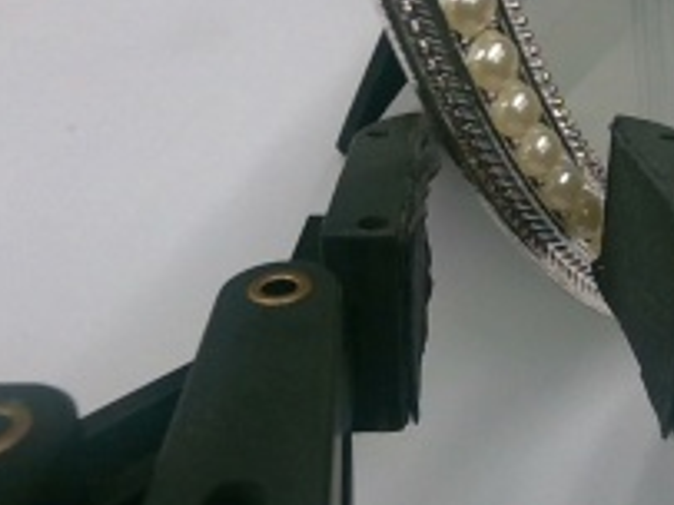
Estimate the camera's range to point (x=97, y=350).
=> It's roughly 19.6 centimetres from the lens.
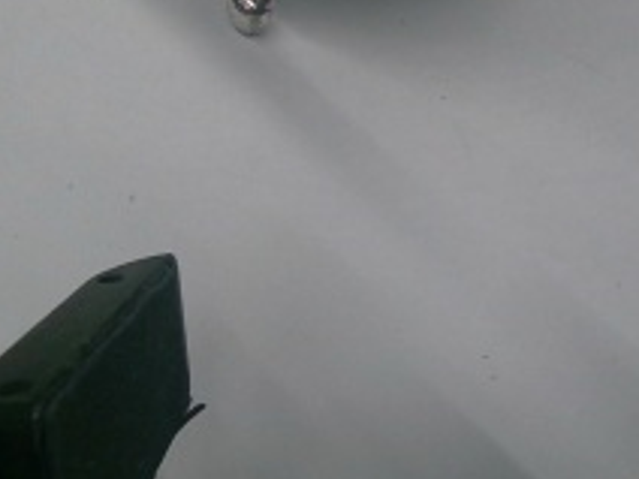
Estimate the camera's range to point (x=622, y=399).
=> It's roughly 12.9 centimetres from the lens.
